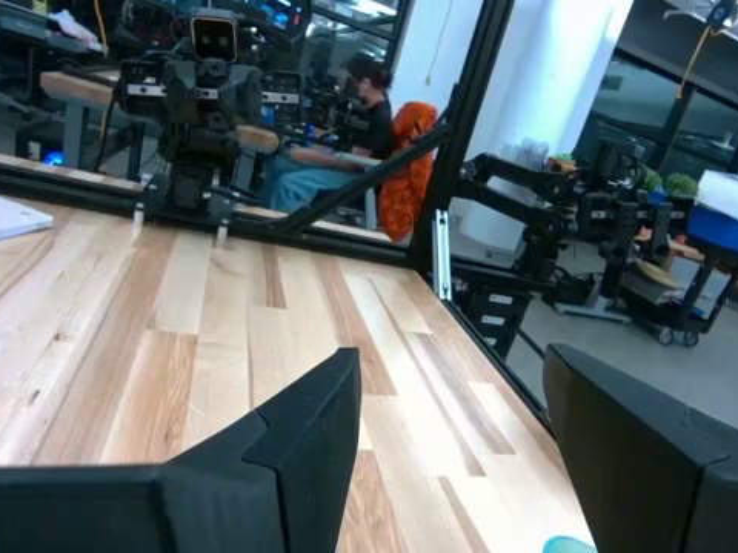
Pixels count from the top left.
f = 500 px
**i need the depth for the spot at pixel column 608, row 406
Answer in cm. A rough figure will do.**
8 cm

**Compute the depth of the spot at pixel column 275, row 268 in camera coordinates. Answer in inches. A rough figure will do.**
27 in

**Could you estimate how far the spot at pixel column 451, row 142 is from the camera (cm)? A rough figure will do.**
78 cm

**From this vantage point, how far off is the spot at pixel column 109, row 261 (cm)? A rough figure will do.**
56 cm

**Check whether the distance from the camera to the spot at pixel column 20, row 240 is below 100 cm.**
yes

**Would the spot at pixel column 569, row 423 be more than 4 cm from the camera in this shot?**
yes

